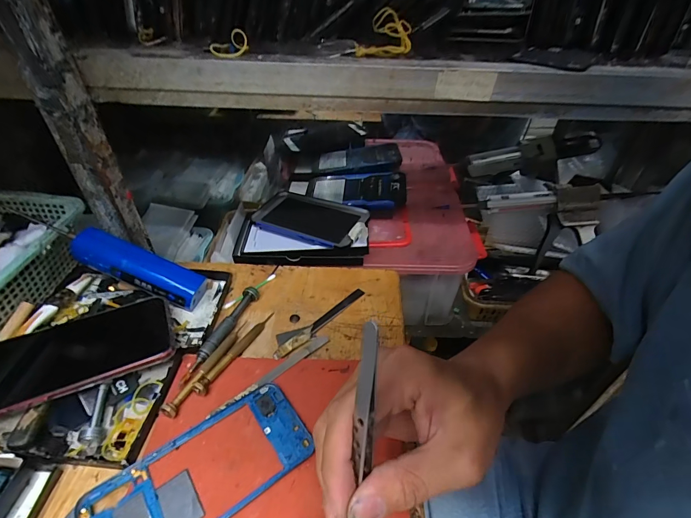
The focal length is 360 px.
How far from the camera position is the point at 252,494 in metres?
0.264

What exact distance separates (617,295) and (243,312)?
353 millimetres

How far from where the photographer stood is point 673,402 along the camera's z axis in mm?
241

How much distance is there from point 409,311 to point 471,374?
362 mm

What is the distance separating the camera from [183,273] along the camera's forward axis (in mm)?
385

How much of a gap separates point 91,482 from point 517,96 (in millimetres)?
452

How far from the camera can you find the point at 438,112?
0.325 metres

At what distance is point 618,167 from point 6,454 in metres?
0.797

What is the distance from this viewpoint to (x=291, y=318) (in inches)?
15.46

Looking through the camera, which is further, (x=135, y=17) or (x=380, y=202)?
(x=380, y=202)

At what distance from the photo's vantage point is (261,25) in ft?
1.098

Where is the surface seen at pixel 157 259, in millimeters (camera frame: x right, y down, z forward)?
(-197, 1, 381)

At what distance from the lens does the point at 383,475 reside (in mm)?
177

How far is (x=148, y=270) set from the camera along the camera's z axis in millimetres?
370

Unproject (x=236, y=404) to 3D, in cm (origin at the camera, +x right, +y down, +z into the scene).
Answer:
(-9.3, 12.5, 31.1)

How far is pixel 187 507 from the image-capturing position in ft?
0.843

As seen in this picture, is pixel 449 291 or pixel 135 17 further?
pixel 449 291

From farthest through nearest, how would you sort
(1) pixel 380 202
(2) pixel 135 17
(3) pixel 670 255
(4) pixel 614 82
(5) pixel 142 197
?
(5) pixel 142 197 → (1) pixel 380 202 → (2) pixel 135 17 → (4) pixel 614 82 → (3) pixel 670 255

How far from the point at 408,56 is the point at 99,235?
1.130ft

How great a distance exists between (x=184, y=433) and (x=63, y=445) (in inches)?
3.60

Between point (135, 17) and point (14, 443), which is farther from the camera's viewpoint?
point (135, 17)

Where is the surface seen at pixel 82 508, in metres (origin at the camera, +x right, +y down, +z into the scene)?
(-0.182, 0.173, 0.252)

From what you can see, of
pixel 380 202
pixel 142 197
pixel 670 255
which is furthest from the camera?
pixel 142 197
